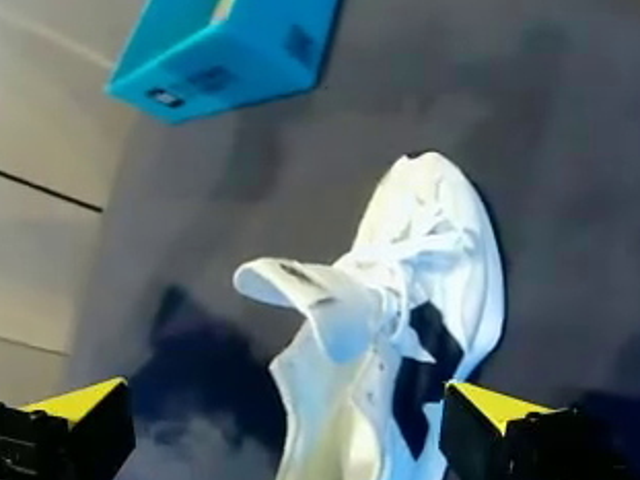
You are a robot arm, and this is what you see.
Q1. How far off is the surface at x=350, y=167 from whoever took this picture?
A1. 42.3 centimetres.

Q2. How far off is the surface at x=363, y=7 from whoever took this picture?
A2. 47.9 centimetres.

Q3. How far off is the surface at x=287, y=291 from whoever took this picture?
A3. 19.1 centimetres.

